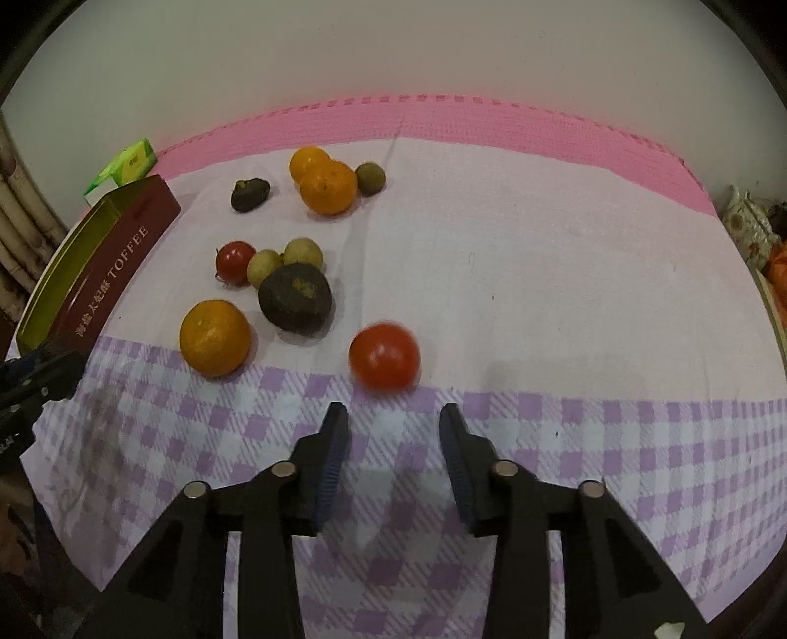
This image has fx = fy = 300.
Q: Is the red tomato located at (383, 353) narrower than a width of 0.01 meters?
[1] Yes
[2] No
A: 2
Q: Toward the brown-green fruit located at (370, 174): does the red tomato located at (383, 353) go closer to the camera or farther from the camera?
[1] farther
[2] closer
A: 1
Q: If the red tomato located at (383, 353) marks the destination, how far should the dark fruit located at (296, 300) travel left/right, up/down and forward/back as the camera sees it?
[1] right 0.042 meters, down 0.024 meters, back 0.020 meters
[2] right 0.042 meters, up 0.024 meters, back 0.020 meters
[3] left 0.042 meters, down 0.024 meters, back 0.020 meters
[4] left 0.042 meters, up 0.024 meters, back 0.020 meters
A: 1
